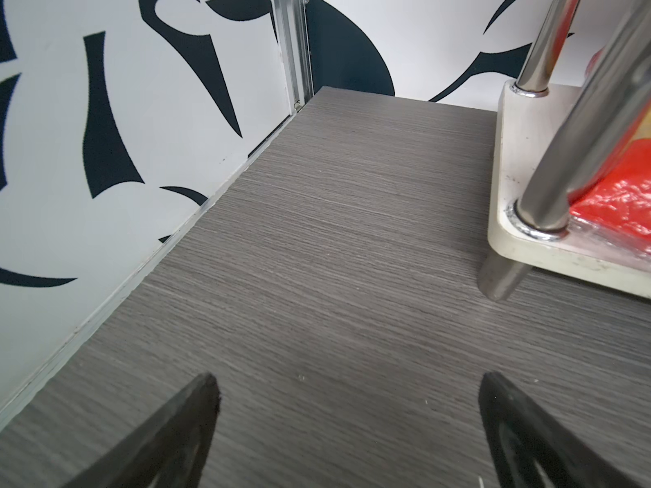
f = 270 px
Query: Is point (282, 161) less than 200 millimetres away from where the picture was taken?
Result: no
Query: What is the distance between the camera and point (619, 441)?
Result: 13.0 centimetres
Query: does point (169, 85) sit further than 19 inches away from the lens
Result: no
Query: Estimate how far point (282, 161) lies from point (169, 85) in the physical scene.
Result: 12.8 centimetres
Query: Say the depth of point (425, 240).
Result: 21.8 centimetres
